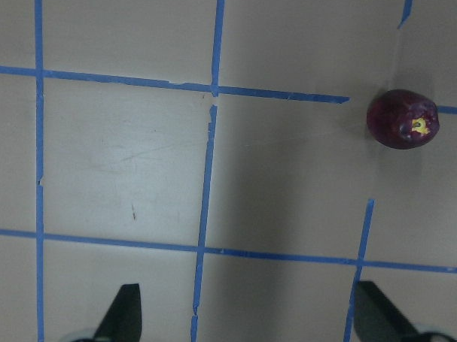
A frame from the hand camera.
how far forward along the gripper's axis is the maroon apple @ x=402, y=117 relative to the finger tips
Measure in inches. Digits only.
10

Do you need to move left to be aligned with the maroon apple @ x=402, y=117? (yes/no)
no

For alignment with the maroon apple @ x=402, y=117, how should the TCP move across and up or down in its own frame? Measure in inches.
8 right; 3 up

